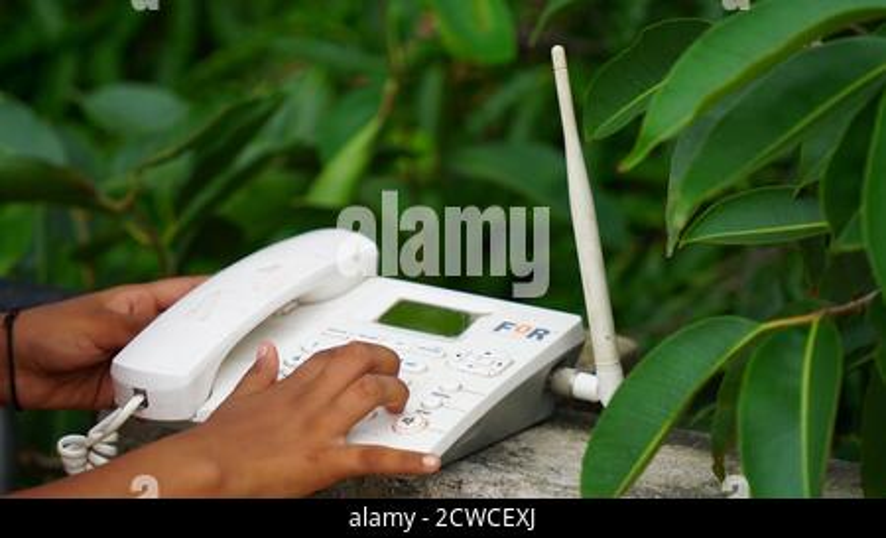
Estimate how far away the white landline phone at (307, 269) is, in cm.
145.5
